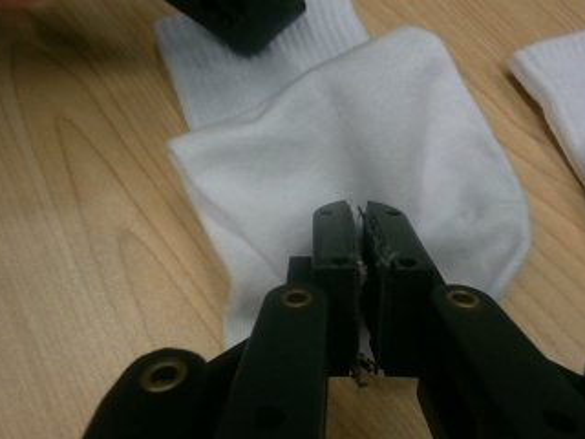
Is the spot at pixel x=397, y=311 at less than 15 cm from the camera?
yes
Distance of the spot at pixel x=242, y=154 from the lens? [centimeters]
9.8 cm
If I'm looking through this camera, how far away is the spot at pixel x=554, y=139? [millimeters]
130 mm
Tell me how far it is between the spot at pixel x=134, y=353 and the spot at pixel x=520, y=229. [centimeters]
10.2 cm
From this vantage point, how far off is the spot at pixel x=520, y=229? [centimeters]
9.1 cm
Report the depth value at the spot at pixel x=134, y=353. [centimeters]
10.7 cm
